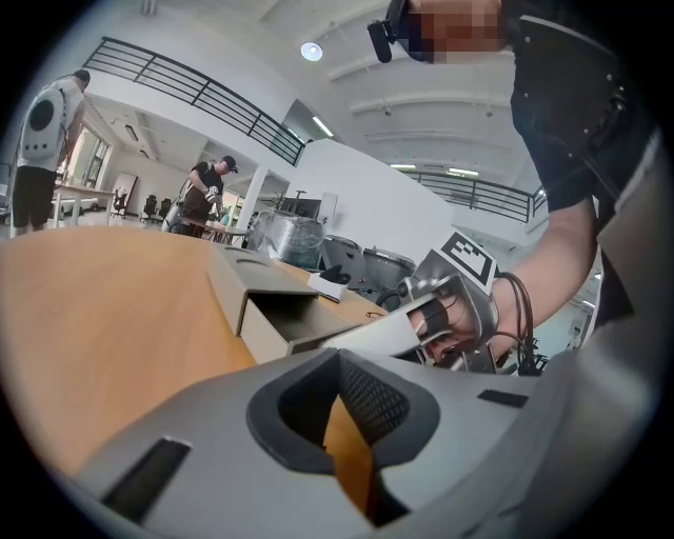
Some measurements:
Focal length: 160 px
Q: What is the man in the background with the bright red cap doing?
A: His cap is black, not red, and he is standing at a table looking down at something in his hands.
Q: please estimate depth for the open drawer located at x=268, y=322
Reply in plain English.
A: The distance between the lens and the open drawer located at x=268, y=322 is 0.15 m.
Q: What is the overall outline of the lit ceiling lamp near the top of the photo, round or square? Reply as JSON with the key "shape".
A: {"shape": "round"}
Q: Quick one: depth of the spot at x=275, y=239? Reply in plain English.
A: By my estimate, the spot at x=275, y=239 is 1.37 m from the camera.
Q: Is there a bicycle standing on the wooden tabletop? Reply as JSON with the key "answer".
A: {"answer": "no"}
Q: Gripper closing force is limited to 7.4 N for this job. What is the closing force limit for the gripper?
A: The gripper's closing force is limited to 7.4 N.
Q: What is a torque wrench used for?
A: A torque wrench is used to tighten a bolt or nut to a set torque.
